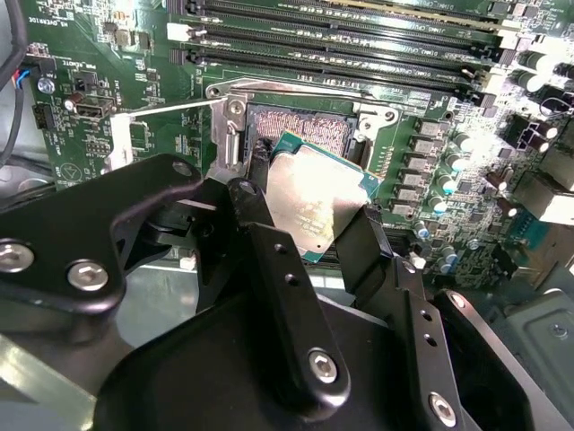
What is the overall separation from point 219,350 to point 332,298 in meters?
0.19

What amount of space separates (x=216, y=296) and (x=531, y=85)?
0.18 metres

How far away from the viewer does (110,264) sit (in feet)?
0.22

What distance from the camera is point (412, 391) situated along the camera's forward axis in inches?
2.82

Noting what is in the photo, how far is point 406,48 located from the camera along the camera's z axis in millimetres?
171

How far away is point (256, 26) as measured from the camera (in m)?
0.17

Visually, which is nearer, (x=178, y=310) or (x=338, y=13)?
(x=338, y=13)

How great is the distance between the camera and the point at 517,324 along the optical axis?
20.6 centimetres

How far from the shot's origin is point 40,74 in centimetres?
17.9

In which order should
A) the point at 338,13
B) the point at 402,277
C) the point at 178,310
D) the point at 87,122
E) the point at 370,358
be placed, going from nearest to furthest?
the point at 370,358, the point at 402,277, the point at 338,13, the point at 87,122, the point at 178,310

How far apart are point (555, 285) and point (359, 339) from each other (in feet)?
0.63

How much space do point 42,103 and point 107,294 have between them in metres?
0.18

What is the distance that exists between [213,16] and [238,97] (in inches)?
1.49

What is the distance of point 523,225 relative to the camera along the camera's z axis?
8.95 inches

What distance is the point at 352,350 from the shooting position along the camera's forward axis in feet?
0.27

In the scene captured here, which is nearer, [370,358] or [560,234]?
[370,358]

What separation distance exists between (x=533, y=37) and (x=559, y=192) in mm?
81

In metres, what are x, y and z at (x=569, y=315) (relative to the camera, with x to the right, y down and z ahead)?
(0.154, 0.055, 0.191)

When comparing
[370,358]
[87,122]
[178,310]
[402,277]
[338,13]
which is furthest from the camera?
[178,310]

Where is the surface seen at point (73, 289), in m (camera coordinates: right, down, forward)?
(-0.037, 0.013, 0.061)

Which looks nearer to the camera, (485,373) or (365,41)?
(485,373)

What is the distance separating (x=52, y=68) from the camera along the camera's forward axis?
0.18 metres

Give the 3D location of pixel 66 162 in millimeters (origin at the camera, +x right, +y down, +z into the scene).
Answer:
(-130, -30, 209)
